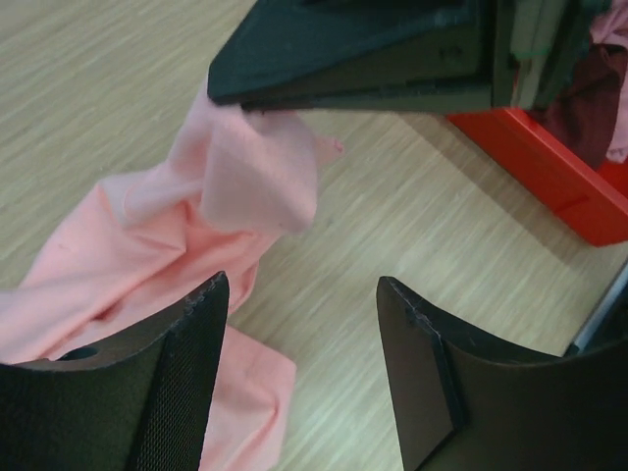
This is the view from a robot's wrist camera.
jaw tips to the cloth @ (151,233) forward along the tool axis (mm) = 96
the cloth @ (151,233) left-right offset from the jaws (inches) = 4.4 to the left
